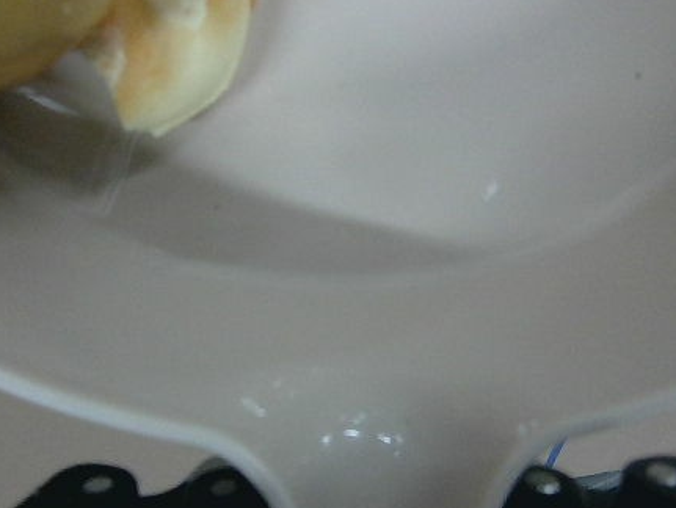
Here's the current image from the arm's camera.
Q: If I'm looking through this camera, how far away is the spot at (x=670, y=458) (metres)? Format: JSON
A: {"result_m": 0.108}
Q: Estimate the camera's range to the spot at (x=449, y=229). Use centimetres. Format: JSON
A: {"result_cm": 18.6}
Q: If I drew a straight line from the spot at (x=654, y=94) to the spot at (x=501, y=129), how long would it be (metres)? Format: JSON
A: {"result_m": 0.039}
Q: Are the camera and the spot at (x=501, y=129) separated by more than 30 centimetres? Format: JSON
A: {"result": false}
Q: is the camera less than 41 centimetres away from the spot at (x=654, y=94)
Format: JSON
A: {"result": true}
